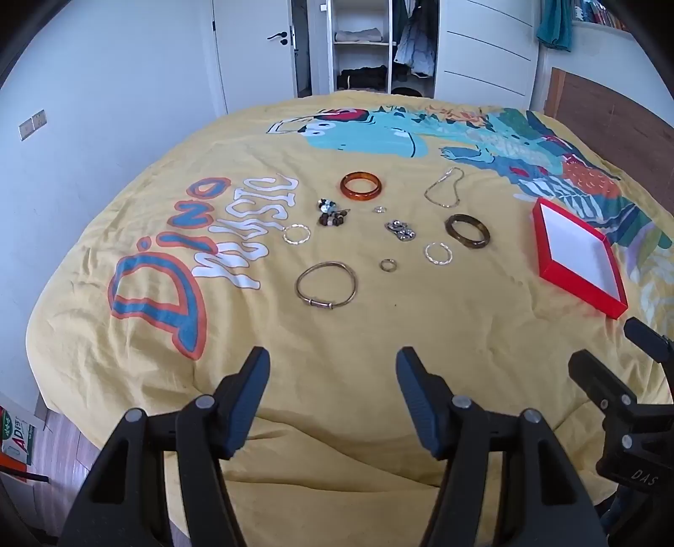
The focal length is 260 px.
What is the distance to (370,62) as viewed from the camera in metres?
1.330

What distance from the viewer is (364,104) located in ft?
2.894

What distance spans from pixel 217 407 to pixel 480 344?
0.850 ft

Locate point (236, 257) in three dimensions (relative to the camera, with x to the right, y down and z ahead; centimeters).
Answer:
(-12.6, -3.5, 31.8)

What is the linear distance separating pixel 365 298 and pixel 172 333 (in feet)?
0.731

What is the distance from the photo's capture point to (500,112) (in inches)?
33.99

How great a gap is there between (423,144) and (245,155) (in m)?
0.455

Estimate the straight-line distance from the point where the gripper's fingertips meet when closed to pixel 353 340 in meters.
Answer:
0.121

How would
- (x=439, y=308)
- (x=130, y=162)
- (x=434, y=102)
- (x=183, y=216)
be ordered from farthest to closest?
(x=130, y=162), (x=434, y=102), (x=183, y=216), (x=439, y=308)

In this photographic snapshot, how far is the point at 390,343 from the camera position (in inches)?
9.65

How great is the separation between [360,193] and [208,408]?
0.413 meters

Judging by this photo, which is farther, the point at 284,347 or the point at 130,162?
the point at 130,162

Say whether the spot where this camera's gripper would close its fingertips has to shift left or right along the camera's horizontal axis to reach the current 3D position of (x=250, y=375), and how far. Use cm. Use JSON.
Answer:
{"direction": "left", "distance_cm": 3.1}

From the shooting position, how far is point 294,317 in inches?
10.39

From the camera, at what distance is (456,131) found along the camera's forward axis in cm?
68.9

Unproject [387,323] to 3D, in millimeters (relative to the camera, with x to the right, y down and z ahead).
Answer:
(55, 41, 260)

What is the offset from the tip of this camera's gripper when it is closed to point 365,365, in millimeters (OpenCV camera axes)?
(29, 41, 100)

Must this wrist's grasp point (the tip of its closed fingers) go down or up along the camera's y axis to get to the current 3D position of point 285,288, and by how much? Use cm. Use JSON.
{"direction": "up", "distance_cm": 2.9}

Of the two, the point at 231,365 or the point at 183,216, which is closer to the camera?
the point at 231,365

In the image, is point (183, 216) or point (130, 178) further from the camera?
point (130, 178)

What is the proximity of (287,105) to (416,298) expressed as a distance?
1124 millimetres

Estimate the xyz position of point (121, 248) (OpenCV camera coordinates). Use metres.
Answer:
(-0.395, -0.067, 0.360)

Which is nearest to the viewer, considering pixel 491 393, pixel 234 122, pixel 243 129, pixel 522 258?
pixel 491 393

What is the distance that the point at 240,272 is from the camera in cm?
30.2

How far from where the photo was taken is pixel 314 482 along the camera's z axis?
15.5cm

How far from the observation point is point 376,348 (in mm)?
242

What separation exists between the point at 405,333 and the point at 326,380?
0.092 meters
